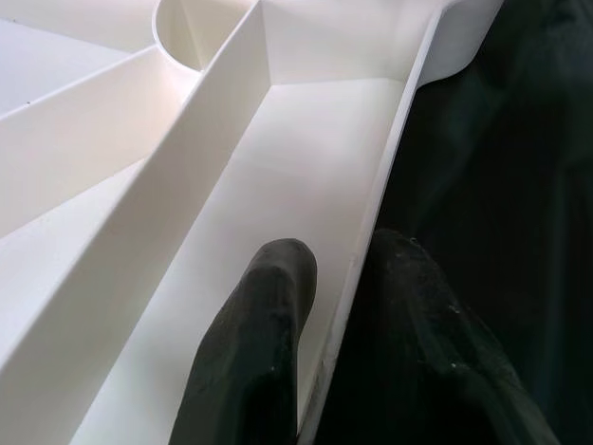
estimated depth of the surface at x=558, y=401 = 9.6 cm
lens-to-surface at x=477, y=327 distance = 6.2 cm
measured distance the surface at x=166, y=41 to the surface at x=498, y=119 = 13.7 cm
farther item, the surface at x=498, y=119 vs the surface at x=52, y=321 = the surface at x=498, y=119
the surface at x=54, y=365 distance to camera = 9.3 cm
